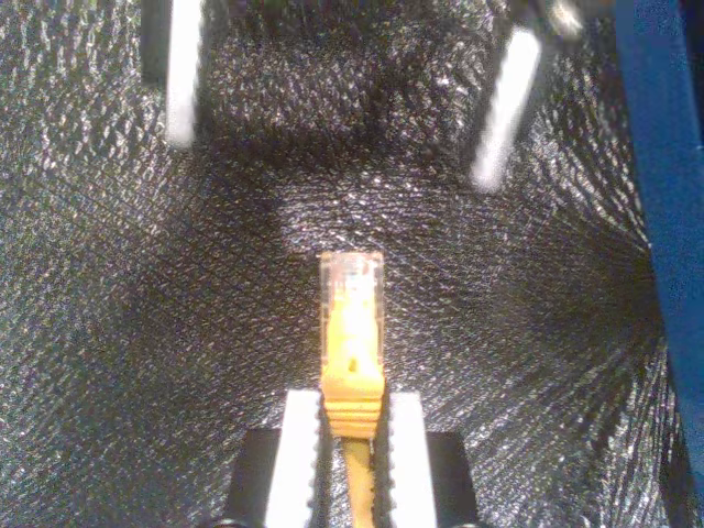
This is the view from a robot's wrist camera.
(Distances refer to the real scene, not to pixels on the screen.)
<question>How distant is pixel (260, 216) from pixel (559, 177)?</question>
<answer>Approximately 20.1 cm</answer>
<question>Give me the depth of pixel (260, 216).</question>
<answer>Approximately 42.8 cm</answer>
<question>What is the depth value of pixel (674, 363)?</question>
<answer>Approximately 47.7 cm</answer>
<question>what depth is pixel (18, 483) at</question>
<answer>Approximately 40.8 cm</answer>
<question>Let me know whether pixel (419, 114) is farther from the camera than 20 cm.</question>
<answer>Yep</answer>
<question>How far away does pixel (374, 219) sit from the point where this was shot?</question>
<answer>Approximately 43.6 cm</answer>
